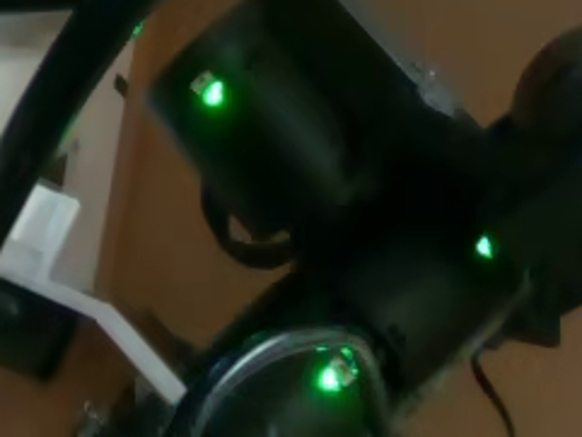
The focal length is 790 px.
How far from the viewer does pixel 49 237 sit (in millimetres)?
228

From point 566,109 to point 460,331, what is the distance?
0.227 feet

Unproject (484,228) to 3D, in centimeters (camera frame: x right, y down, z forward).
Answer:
(5.1, 0.3, 22.0)

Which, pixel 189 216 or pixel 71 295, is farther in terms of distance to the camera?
pixel 189 216

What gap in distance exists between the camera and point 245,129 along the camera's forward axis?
0.219m

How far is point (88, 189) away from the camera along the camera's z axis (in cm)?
96.7

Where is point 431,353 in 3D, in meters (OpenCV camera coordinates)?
(0.039, 0.038, 0.231)

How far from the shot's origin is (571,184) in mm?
200

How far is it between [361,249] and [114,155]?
81.6 cm

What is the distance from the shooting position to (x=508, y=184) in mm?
210

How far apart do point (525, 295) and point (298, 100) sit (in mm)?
85

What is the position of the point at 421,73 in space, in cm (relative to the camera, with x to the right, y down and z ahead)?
(3.6, -4.2, 23.3)

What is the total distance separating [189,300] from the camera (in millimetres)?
1044

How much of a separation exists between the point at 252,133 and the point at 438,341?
0.079 meters

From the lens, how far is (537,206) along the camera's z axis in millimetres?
204

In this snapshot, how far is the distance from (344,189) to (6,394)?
2.407 feet

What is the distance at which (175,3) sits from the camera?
92.8 centimetres

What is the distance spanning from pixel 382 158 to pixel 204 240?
796mm

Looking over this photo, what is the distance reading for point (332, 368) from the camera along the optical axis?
217 mm
